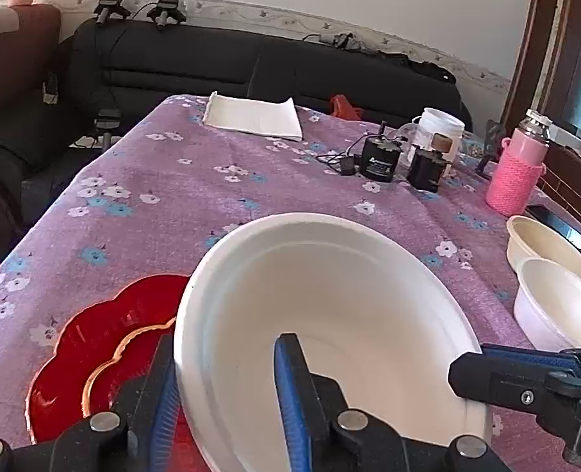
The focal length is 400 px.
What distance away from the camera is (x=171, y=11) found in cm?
146.1

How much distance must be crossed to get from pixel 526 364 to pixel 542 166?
0.599 m

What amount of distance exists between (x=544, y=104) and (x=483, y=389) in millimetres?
1796

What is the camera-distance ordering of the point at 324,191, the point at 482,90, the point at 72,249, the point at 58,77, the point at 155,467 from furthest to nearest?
the point at 482,90
the point at 58,77
the point at 324,191
the point at 72,249
the point at 155,467

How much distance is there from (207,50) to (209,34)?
0.092m

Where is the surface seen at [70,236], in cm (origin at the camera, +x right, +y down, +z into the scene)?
(-18.6, 0.0, 29.8)

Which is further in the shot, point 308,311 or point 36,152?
point 36,152

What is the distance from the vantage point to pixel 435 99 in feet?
5.440

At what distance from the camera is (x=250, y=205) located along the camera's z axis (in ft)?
1.366

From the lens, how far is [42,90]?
4.398ft

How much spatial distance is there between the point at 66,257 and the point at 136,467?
0.259m

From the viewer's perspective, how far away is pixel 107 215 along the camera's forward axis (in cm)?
33.6

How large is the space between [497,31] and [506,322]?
202.1 cm

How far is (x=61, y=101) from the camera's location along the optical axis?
135.8 centimetres

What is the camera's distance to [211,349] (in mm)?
115

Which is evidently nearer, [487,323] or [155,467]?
[155,467]

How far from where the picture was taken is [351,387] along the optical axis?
0.159 metres

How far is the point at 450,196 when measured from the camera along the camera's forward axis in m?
0.616

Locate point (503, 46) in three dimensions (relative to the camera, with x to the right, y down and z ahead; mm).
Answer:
(1205, -1017, 1748)

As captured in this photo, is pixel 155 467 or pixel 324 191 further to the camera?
pixel 324 191

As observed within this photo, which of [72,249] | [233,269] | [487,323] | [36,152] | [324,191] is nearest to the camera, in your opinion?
[233,269]

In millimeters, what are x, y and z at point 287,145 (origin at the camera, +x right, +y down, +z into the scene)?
(-2, -150, 642)

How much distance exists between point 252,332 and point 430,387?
0.271 feet
